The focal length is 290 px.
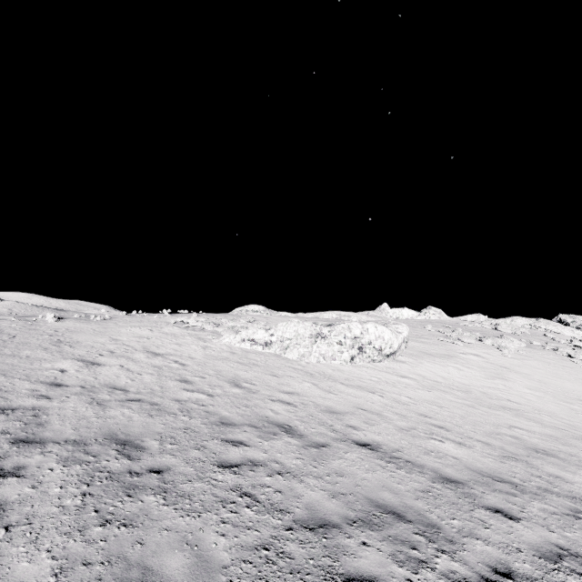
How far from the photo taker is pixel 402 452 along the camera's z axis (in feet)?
27.0

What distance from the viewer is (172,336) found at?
18.9m

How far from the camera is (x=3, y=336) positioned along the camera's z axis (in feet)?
48.3

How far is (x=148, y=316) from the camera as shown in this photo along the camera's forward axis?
2572cm

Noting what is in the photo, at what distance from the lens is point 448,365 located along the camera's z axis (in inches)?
797

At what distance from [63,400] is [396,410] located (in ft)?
37.3

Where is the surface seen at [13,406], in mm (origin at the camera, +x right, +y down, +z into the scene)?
(-6996, 2897, 7328)

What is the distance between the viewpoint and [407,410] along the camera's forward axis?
1198 cm

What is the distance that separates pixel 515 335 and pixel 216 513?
39796 mm

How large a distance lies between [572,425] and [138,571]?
18228 millimetres

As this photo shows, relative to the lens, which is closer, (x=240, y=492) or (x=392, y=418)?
(x=240, y=492)

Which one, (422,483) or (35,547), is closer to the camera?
(35,547)

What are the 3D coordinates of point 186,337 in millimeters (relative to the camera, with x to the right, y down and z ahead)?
(-6821, 3068, 19062)

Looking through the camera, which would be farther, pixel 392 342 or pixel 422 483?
pixel 392 342

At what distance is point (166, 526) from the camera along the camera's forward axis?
13.4 feet

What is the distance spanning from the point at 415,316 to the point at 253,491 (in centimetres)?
4049

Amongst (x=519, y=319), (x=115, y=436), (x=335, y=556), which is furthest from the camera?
(x=519, y=319)

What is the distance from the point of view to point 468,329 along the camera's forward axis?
1332 inches

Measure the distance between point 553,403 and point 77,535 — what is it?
70.1ft

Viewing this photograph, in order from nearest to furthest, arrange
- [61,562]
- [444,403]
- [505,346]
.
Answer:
[61,562] < [444,403] < [505,346]

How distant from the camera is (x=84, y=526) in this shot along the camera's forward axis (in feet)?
12.7

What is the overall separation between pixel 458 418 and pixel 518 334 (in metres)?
29.3

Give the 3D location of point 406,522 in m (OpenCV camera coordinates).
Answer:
(2.03, 4.05, 5.09)
